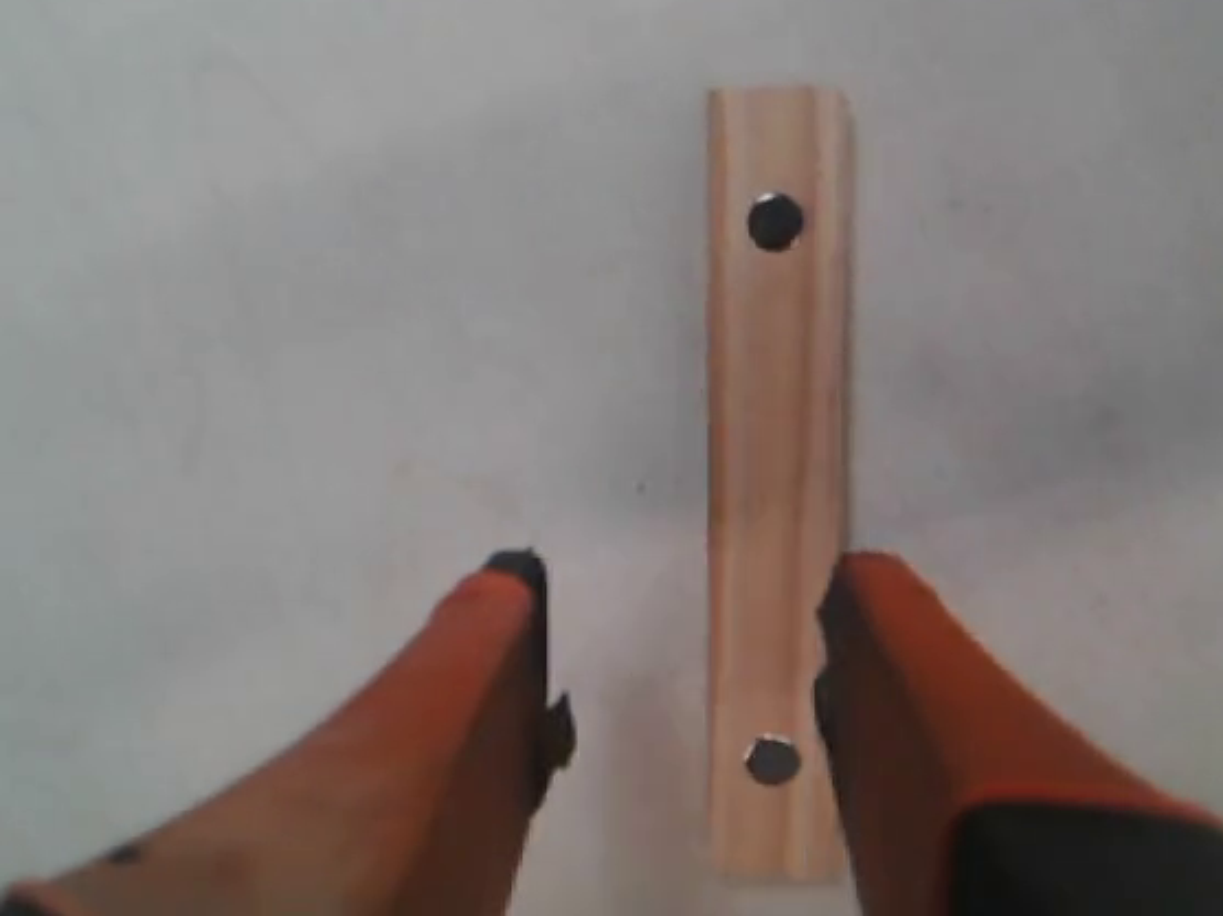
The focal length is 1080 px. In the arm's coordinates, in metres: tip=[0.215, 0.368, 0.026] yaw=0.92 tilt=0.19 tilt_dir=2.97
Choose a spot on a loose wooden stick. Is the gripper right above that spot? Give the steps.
Loose wooden stick: at (780, 433)
Where the gripper would land: (712, 528)
Error right in the image ≈ 0.008 m
Error up in the image ≈ 0.014 m
Image right, in the arm's axes = (cos(yaw), sin(yaw)) = (cos(0.92), sin(0.92)) = (0.606, 0.796)
Image up, in the arm's axes = (-sin(yaw), cos(yaw)) = (-0.796, 0.606)
Move = error right · image right + error up · image up = 0.008 · (0.606, 0.796) + 0.014 · (-0.796, 0.606) = (-0.006, 0.015) m
New position = tip + move = (0.215, 0.368) + (-0.006, 0.015) = (0.209, 0.383) m
Distance to move = √((-0.006)² + 0.015²) = 0.016 m
Lined up (within 0.02 m)? 0.016 < 0.02, so yes
